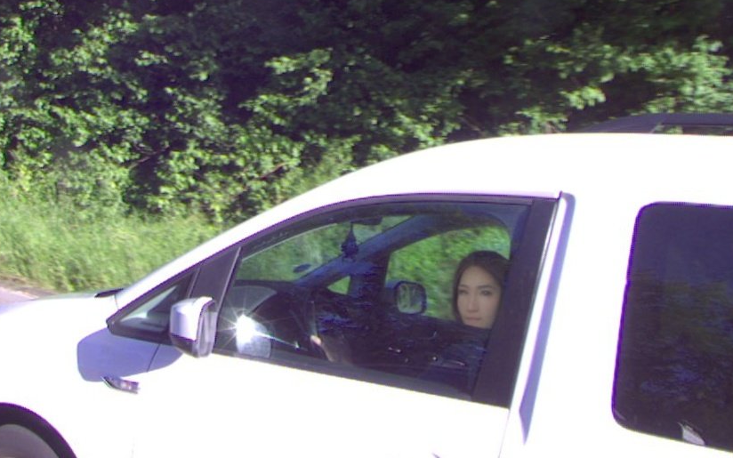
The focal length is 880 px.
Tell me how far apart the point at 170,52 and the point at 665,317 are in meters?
10.9

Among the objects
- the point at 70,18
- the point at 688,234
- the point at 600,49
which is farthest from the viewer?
the point at 70,18

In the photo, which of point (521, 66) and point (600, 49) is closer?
point (600, 49)

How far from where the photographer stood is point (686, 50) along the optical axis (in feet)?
37.3

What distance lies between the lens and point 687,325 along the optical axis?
2.50 m

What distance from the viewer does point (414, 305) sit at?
2475 millimetres

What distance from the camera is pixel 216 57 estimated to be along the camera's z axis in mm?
13824

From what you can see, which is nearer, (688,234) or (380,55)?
(688,234)

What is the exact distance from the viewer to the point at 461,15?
446 inches

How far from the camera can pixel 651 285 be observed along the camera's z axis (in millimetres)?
2187

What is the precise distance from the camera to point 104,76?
13.3 meters

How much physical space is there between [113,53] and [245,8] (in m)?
2.13

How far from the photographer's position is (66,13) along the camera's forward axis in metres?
14.0

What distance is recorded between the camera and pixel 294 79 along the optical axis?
12.1 meters

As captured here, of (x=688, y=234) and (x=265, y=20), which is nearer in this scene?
(x=688, y=234)

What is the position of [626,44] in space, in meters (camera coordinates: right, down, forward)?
(2.88, -2.04, 10.83)

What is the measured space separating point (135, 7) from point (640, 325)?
12045 millimetres

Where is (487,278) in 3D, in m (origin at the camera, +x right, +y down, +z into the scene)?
(0.31, 0.13, 2.51)

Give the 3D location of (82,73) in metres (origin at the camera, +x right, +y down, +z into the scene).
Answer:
(-4.51, -2.39, 13.38)

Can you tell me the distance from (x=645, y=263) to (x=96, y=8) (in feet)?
42.1

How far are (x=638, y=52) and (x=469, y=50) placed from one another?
6.35 ft

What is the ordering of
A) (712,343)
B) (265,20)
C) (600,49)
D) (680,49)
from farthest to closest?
(265,20) → (680,49) → (600,49) → (712,343)

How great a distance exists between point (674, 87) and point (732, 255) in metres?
9.39
